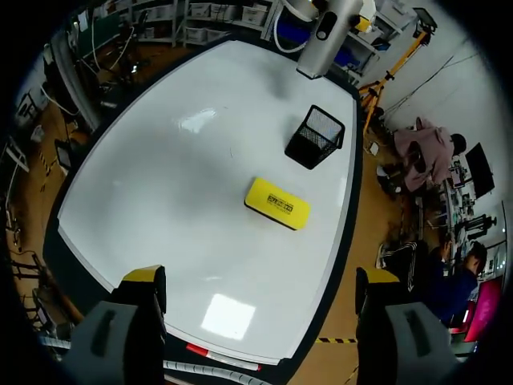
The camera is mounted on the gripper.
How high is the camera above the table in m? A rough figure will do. 0.28
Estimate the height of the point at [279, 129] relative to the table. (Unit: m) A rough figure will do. 0.00
